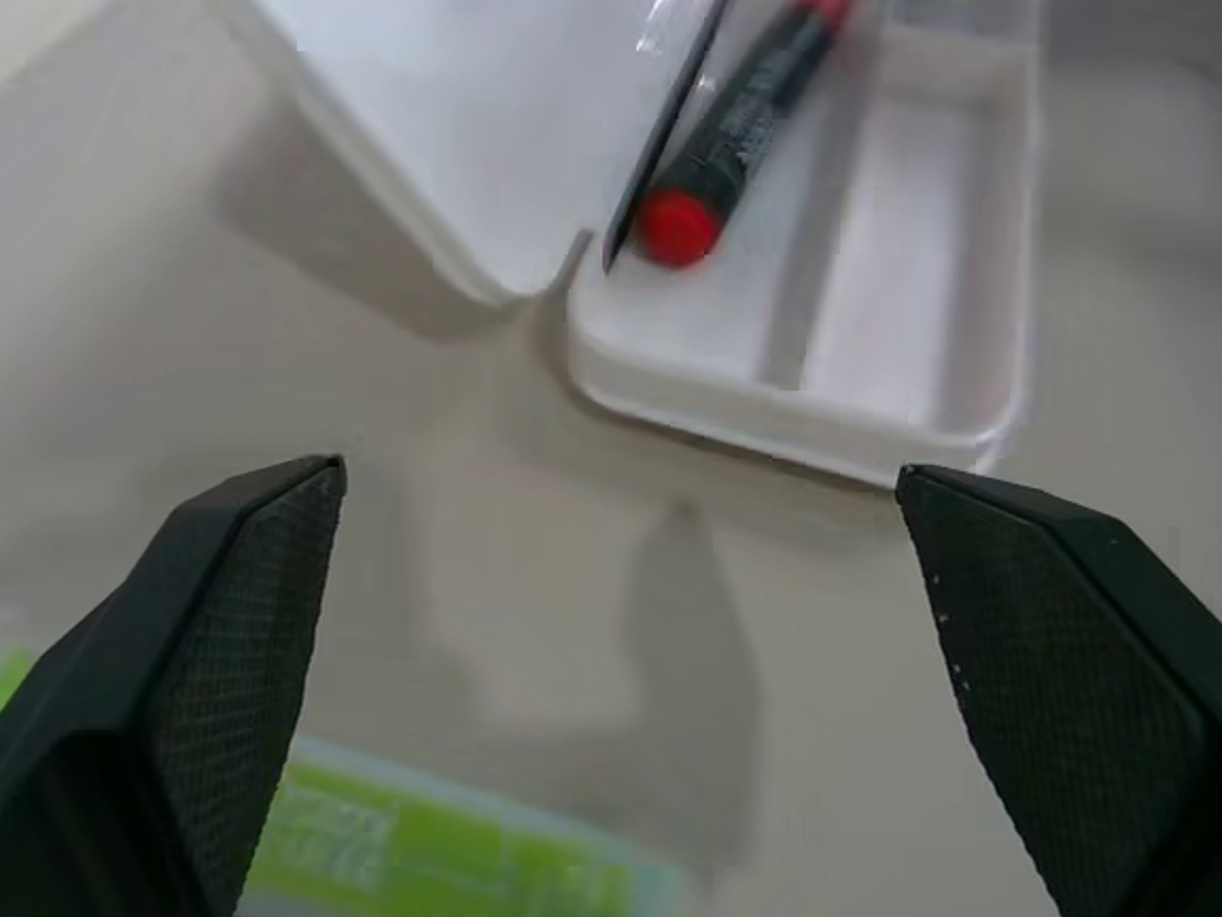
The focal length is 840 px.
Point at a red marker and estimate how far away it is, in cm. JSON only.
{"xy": [688, 206], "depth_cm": 18.5}
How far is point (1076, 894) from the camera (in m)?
0.069
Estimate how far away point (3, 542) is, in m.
0.158
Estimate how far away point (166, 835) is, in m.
0.061
